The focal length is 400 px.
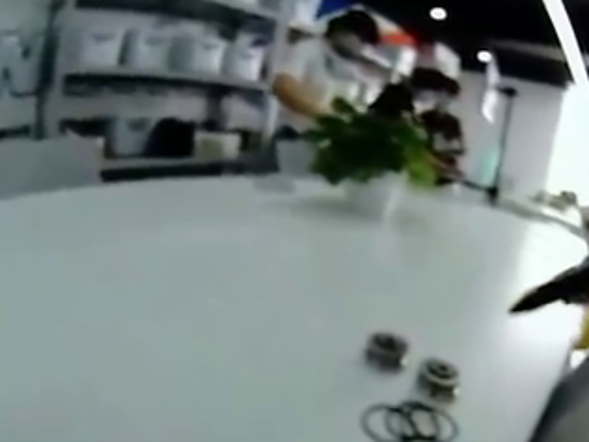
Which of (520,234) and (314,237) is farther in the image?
(520,234)

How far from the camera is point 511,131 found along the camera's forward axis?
4908mm

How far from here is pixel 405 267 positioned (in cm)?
65.4

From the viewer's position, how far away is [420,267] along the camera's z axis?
2.187 feet

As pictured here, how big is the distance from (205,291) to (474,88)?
5.563m

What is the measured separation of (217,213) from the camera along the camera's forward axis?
2.801ft

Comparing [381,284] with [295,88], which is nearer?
[381,284]

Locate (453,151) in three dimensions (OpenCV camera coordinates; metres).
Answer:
(1.051, -0.502, 2.493)

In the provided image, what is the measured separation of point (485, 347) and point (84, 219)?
28.86 inches

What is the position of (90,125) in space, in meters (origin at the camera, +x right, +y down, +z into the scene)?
(-1.379, -0.725, 2.441)

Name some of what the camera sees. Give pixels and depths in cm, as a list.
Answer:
- wheels (442,381): 29.8 cm

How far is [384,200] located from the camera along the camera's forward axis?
1036 millimetres

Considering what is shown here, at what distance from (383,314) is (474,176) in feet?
6.773

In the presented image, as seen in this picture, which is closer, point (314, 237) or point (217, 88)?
point (314, 237)

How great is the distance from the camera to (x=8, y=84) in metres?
1.942

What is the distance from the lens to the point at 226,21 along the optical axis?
2648 mm

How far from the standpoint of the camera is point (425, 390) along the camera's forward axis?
0.998 ft

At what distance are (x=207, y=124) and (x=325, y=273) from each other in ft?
9.068
